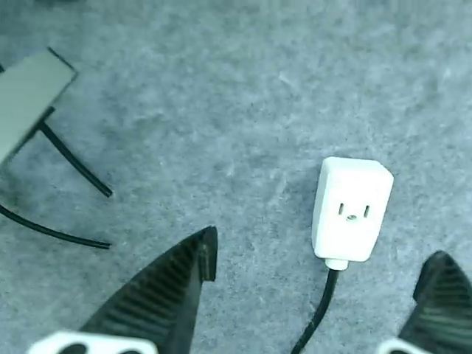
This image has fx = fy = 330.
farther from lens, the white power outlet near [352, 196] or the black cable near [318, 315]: the black cable
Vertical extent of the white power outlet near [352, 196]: 2.5 cm
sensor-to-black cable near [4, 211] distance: 17.7 cm
